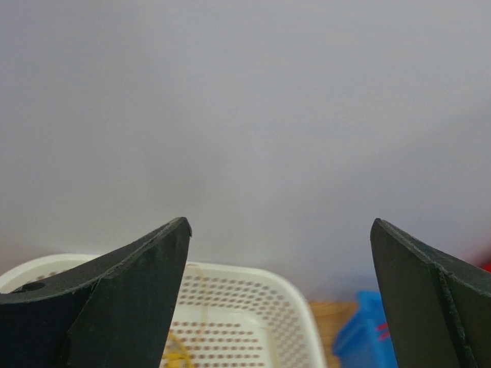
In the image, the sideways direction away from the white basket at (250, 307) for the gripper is right.
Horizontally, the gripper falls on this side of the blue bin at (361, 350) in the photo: left
